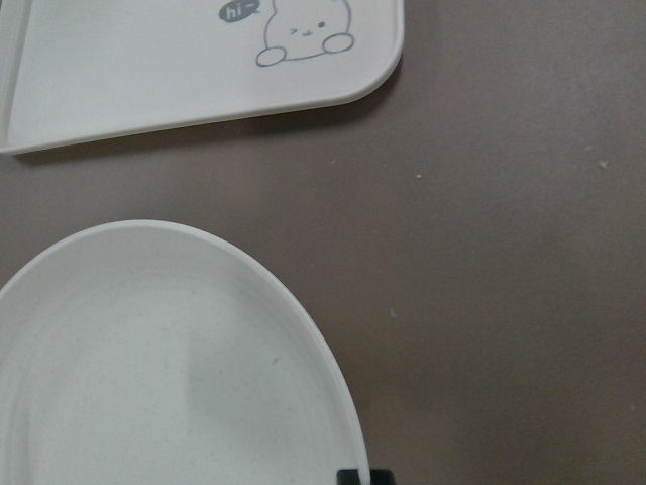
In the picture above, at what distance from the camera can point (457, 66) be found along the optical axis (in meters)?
0.23

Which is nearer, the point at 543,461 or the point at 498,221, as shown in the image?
the point at 543,461

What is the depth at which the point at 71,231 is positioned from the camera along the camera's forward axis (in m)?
0.30

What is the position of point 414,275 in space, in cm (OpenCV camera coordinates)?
(4.2, 1.6, 22.0)

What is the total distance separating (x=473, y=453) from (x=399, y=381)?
42 millimetres

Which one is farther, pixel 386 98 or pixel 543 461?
pixel 386 98

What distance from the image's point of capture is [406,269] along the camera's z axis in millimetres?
222

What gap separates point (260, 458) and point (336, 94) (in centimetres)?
17.4

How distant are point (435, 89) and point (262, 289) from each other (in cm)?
13.4

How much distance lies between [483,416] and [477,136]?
12.7cm

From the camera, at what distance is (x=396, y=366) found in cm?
21.4

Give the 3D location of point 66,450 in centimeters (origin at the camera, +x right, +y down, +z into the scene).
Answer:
(-11.5, 9.3, 20.7)

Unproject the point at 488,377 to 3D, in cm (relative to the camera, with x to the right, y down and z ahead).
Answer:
(7.0, 5.8, 20.0)

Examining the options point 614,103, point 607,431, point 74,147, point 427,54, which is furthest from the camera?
point 74,147

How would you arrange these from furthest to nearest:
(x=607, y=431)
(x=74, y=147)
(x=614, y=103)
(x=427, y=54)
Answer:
(x=74, y=147) > (x=427, y=54) > (x=614, y=103) > (x=607, y=431)

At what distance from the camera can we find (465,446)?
19.7 centimetres

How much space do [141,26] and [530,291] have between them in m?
0.29

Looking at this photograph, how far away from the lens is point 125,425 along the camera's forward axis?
201 mm

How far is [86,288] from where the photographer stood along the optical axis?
0.20 m

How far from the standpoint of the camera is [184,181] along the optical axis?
0.28 m

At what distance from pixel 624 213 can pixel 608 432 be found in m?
0.09

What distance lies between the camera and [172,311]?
198mm
